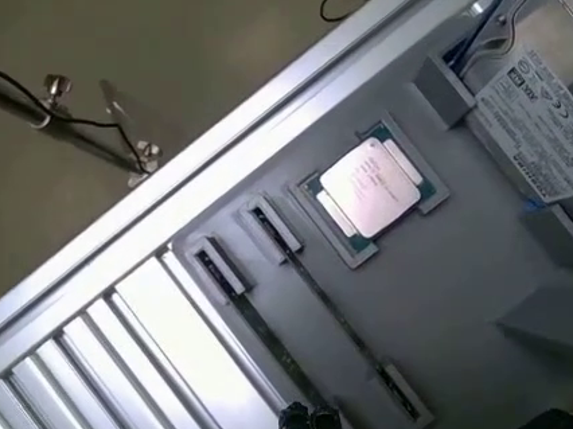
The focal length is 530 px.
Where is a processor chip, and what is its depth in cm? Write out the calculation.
Pixel: (373, 190)
Opposite edges: (344, 156), (395, 220)
Apparent size = √((395 - 344)² + (220 - 156)²) = 82 px
Actual size ≈ 4.3 cm
Depth = focal length · actual size / apparent size = 530 · 4.3 / 82 = 27.8 cm
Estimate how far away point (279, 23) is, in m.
1.153
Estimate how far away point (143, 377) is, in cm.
30.8
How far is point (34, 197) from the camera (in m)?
1.210
